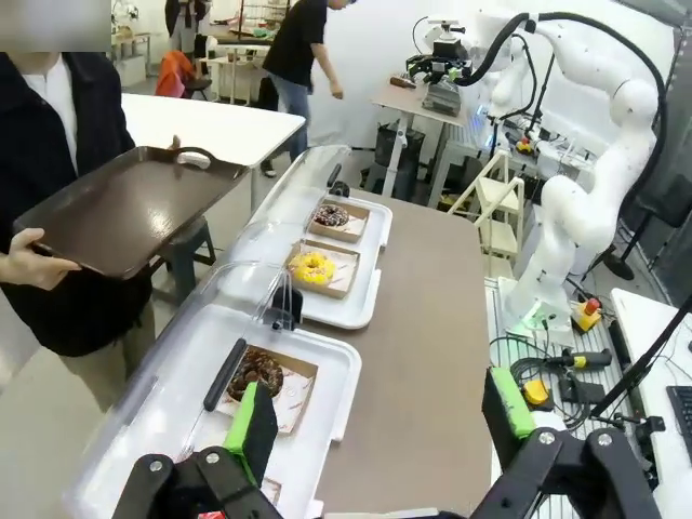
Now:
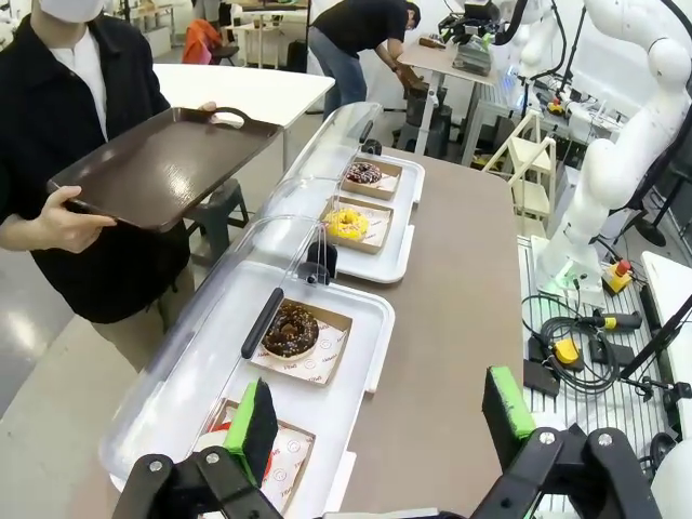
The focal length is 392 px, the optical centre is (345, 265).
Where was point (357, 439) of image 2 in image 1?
[324, 488]
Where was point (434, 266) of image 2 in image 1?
[401, 311]
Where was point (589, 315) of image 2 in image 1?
[558, 355]
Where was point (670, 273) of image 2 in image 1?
[639, 307]
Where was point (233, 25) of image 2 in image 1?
[207, 57]
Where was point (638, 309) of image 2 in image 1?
[608, 347]
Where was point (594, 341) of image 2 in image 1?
[563, 380]
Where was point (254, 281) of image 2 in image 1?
[218, 326]
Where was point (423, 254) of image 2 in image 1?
[390, 299]
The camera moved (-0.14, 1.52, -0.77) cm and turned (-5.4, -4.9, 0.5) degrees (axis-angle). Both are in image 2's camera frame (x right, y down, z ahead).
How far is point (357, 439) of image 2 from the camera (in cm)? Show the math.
Same point in image 1: (324, 488)
Lens distortion: too large to triangulate
Depth ~ 51.4 cm
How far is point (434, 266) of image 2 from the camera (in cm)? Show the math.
Same point in image 1: (401, 311)
Lens distortion: small
Without the rotation = (401, 311) rotated by (5.4, 4.9, -0.5) degrees = (435, 274)
Parallax in y = 274 - 266 = 8 px, too small to triangulate
Depth ~ 77.8 cm
